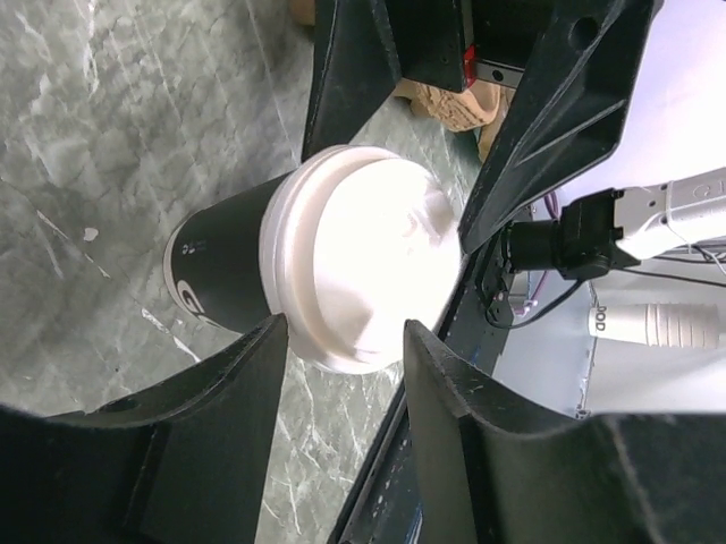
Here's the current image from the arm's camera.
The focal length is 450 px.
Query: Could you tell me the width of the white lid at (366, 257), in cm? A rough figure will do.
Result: 8 centimetres
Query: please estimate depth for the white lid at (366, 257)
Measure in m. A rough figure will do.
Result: 0.16 metres
